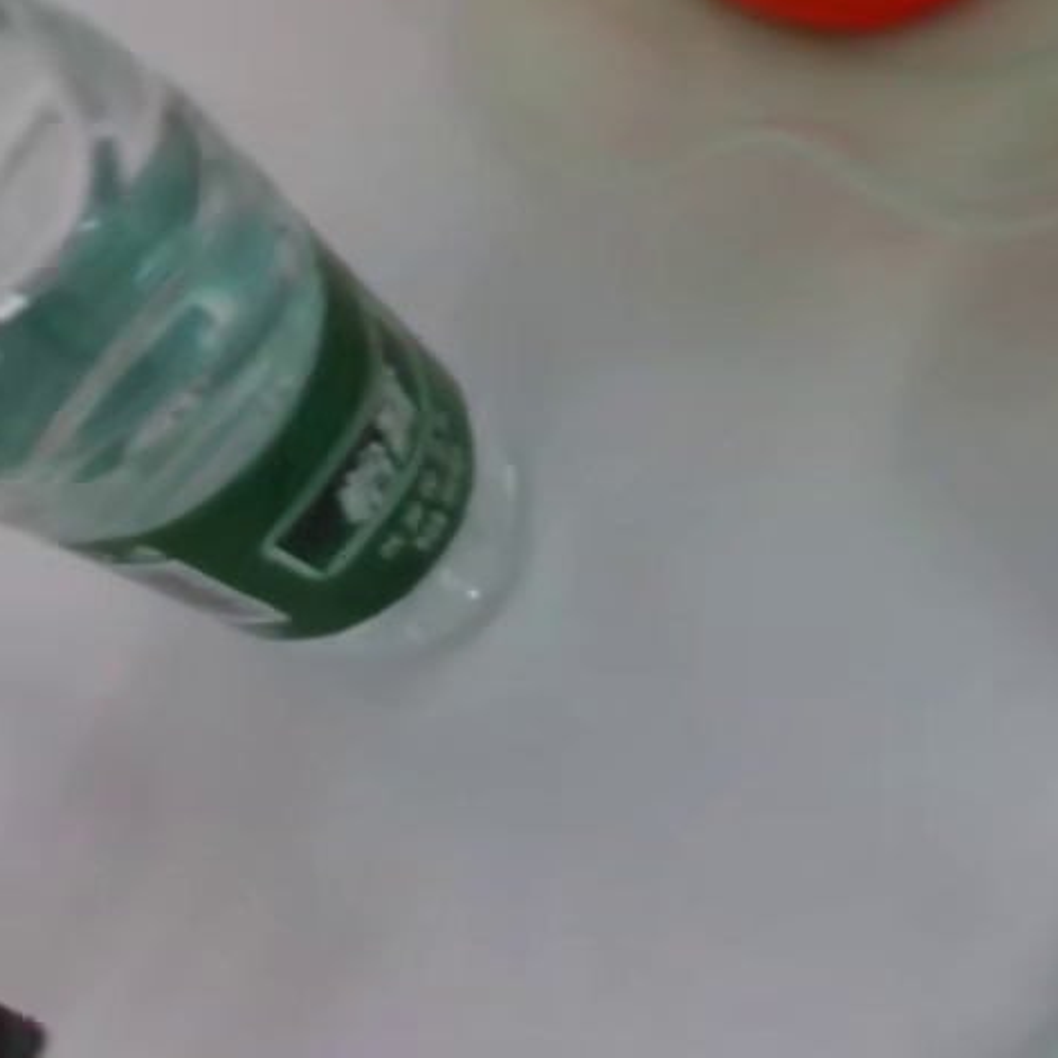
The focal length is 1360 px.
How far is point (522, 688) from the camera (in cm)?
25.0
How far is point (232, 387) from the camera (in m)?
0.176
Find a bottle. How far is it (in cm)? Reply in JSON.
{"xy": [219, 423], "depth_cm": 17.7}
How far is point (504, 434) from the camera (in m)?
0.269
